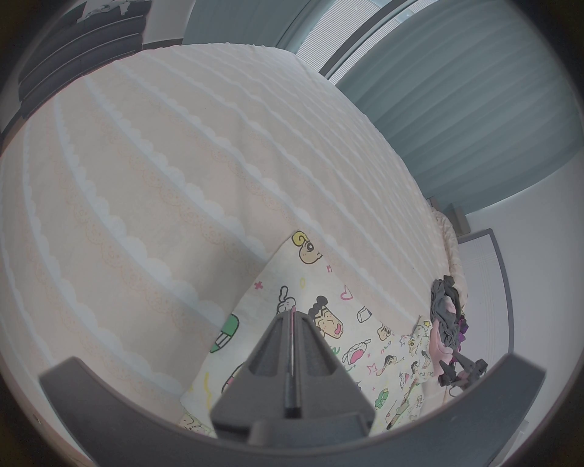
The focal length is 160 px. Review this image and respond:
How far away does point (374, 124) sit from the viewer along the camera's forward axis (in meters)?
0.985

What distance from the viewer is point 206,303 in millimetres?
119

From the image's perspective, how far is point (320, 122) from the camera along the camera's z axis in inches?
13.90

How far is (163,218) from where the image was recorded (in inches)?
4.73

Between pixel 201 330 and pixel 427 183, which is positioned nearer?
pixel 201 330

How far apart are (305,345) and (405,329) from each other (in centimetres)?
36.5

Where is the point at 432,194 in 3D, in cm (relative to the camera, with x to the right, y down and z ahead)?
(136.5, -37.6, 119.0)

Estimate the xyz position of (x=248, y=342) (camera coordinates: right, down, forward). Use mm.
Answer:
(-38, 94, 119)

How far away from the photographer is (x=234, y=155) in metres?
0.183

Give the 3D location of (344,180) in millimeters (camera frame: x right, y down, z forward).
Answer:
(109, -108, 306)

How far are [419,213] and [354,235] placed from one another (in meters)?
0.639

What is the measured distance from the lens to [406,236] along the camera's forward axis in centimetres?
42.1

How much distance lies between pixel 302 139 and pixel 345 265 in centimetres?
24.1

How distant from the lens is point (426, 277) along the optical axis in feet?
1.444

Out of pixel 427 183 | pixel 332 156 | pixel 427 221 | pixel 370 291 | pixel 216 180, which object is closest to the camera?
pixel 216 180

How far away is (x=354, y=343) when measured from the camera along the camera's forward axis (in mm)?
185

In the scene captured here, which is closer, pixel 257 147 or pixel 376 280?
pixel 257 147

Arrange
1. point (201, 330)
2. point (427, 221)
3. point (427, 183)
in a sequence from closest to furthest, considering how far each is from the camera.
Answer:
point (201, 330), point (427, 221), point (427, 183)

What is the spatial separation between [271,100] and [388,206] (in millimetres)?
400

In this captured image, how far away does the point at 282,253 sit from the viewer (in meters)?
0.171

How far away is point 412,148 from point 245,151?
4.667ft

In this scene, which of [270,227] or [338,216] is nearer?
[270,227]
